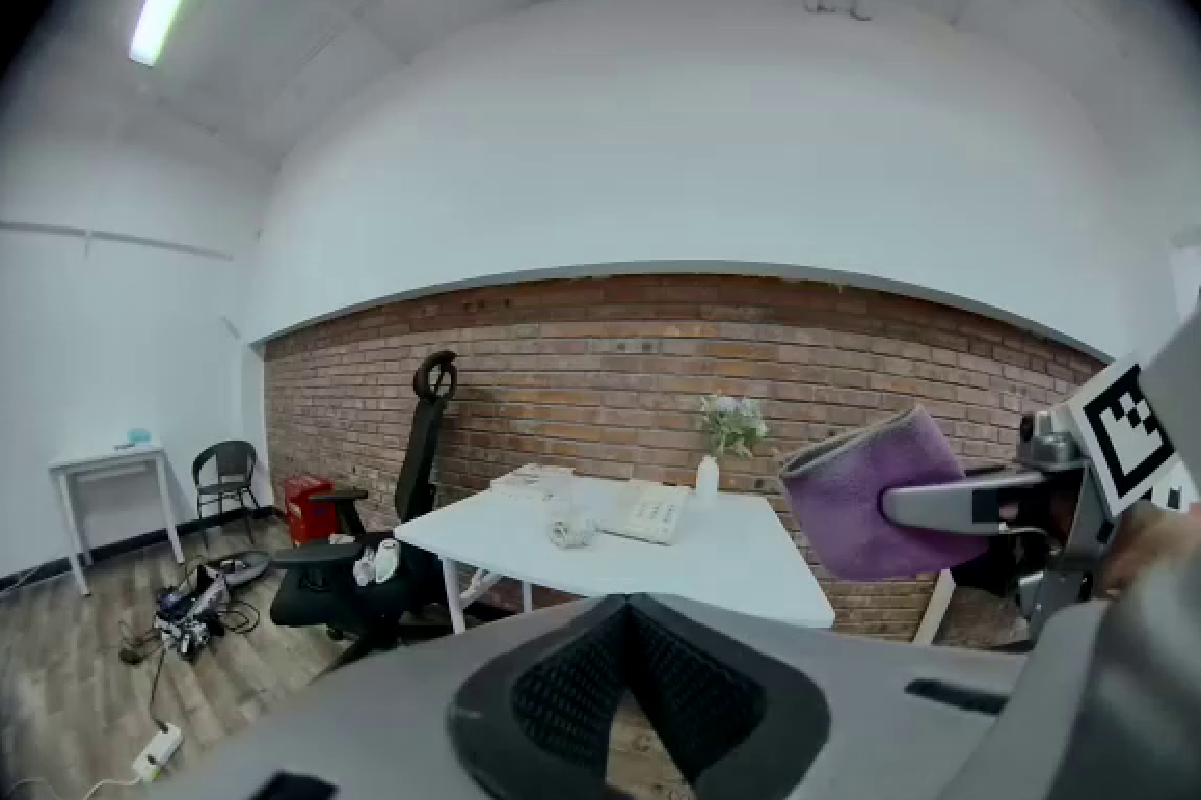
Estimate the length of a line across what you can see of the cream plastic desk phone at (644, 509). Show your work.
Real size ≈ 14.9 cm
Edges: (614, 503), (679, 517)
Size in pixels = √((679 − 614)² + (517 − 503)²) = 66 px
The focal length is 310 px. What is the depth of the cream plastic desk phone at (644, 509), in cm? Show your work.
Depth = focal length × real size ÷ size in pixels = 310 × 14.9 ÷ 66 = 70.0 cm
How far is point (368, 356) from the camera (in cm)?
131.1
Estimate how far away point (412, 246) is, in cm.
101.1
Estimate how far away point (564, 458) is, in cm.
110.1
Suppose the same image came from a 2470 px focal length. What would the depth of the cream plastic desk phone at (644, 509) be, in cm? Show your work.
Depth = focal length × real size ÷ size in pixels = 2470 × 14.9 ÷ 66 = 557.6 cm
